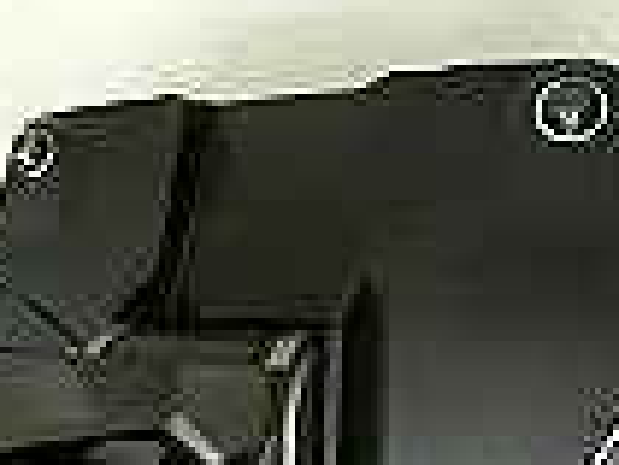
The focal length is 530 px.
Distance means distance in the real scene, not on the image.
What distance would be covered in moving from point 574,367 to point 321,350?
18.0 cm

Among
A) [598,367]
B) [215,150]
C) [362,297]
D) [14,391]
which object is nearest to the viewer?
[14,391]

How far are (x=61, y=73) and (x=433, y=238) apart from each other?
83.7cm

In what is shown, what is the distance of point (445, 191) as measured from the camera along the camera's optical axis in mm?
418

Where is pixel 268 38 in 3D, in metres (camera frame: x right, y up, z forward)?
(-0.062, 0.307, 0.854)

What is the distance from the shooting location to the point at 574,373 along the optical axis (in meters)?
0.358

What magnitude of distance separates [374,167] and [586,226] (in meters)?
0.172

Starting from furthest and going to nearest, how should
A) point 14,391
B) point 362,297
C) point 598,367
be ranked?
point 362,297
point 598,367
point 14,391

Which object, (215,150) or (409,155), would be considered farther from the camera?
(215,150)

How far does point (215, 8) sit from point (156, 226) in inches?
20.56

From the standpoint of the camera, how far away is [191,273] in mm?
528

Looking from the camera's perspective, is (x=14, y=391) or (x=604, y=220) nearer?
(x=14, y=391)

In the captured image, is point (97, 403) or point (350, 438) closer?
point (97, 403)

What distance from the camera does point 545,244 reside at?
38.6 cm

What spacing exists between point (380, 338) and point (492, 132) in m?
0.187

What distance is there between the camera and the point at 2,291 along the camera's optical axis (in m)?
0.562

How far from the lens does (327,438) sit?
0.370 meters

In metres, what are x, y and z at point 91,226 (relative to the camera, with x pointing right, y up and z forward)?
(-0.214, 0.006, 0.553)

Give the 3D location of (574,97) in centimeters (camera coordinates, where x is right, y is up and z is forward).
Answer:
(20.2, 10.4, 39.0)

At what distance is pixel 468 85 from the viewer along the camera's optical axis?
0.433 meters

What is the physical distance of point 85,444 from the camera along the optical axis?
31.6cm

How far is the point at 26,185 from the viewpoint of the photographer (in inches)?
23.66

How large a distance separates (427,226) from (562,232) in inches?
4.01
